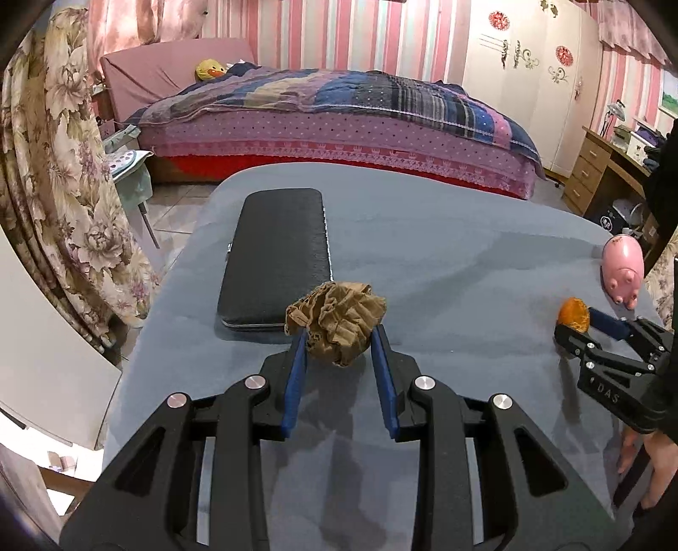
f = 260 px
Estimate the camera's range to point 172,185. Report lengths in millimeters. -> Approximately 1306 millimeters.
Give the depth of point 510,116 relative to the camera. Report lengths in millimeters. -> It's roughly 1720 millimeters from the lens.
how far away is point 321,136 from the camera in this shot
Report lengths in millimeters. -> That's 975 millimeters.
What distance separates point 548,271 from the camera in millimeters? -> Somewhere near 222 millimeters.
depth from camera for point 518,229
Report lengths in millimeters. -> About 255 millimeters.
